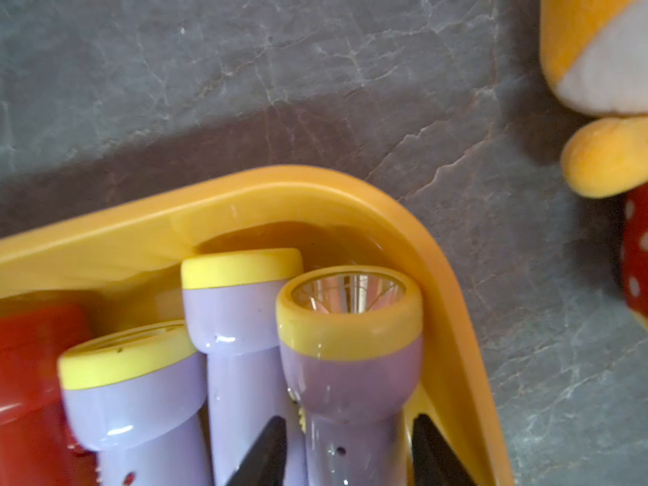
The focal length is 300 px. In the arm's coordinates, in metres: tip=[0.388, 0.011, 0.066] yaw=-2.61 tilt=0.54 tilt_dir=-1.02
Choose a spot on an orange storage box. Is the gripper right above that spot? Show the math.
Orange storage box: pixel (103, 261)
Going straight down, the gripper lands at: (346, 437)
Gap right in the picture ≈ -0.083 m
Gap up in the picture ≈ 0.051 m
Picture right, in the arm's axes = (cos(yaw), sin(yaw)) = (cos(-2.61), sin(-2.61)) = (-0.862, -0.507)
Picture up, in the arm's axes = (-sin(yaw), cos(yaw)) = (0.507, -0.862)
Move = gap right × picture right + gap up × picture up = -0.083 × (-0.862, -0.507) + 0.051 × (0.507, -0.862) = (0.097, -0.002) m
Goal = tip + move = (0.388, 0.011) + (0.097, -0.002) = (0.485, 0.009) m
Distance to move = √(0.097² + (-0.002)²) = 0.097 m
Lined up (within 0.02 m)? 0.097 ≥ 0.02, so no
